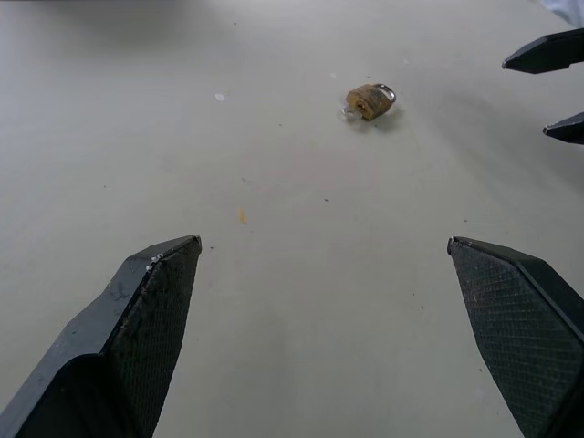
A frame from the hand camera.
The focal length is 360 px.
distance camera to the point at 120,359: 58 mm
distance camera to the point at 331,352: 129 mm
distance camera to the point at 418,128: 245 mm
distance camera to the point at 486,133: 270 mm
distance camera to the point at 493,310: 79 mm
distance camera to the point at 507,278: 74 mm
